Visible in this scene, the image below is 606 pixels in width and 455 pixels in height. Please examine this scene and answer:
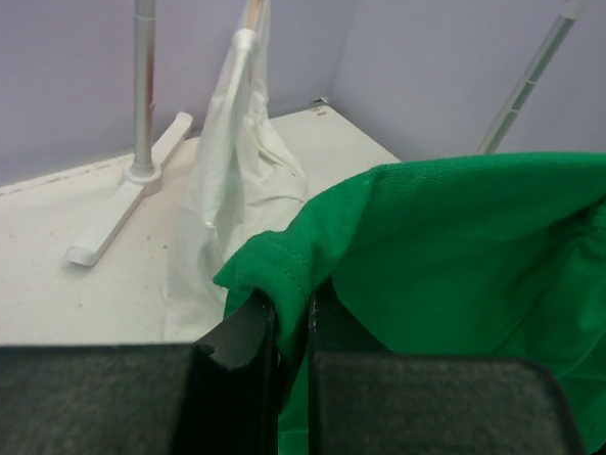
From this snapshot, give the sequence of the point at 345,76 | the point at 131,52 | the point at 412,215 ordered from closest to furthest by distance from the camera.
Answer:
the point at 412,215, the point at 131,52, the point at 345,76

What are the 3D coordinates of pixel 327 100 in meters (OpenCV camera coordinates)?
(0.063, -0.323, 1.014)

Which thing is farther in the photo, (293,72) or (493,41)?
(293,72)

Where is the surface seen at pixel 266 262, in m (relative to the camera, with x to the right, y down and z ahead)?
(-0.010, 0.009, 0.108)

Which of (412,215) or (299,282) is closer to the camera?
(299,282)

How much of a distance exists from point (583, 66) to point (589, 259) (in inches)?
24.36

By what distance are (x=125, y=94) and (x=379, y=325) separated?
2.049 feet

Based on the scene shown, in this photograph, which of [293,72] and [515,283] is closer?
[515,283]

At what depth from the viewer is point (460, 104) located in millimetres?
779

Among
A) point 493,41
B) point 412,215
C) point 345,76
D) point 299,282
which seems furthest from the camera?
point 345,76

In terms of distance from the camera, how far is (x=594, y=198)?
0.156 metres

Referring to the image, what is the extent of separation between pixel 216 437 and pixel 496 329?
17.3cm

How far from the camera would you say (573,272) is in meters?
0.165

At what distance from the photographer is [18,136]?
0.578 meters

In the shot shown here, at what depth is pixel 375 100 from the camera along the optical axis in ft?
3.023

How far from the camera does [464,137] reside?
79.5 cm

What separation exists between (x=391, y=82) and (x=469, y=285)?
79.1 cm

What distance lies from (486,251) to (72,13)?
23.54 inches

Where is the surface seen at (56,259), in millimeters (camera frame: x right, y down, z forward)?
(-311, 40, 510)

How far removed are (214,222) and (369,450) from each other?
327mm

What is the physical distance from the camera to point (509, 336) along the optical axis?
0.621 ft

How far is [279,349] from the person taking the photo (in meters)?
0.103

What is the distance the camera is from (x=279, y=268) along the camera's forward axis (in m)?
0.106
